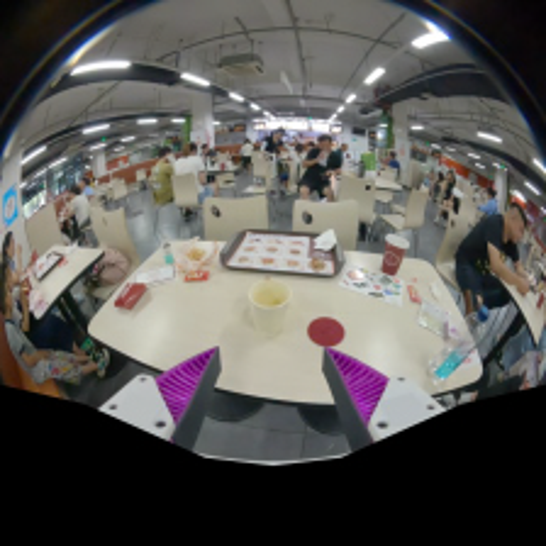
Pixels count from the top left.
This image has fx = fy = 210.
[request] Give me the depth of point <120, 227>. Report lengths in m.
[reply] I'd estimate 1.13m.
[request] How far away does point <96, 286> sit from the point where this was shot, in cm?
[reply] That's 104cm.
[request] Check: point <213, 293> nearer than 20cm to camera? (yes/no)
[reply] No
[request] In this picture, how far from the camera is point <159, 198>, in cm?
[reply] Close to 239cm.
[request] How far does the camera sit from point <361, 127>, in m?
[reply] 5.90m.
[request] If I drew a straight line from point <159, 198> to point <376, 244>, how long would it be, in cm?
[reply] Approximately 283cm.
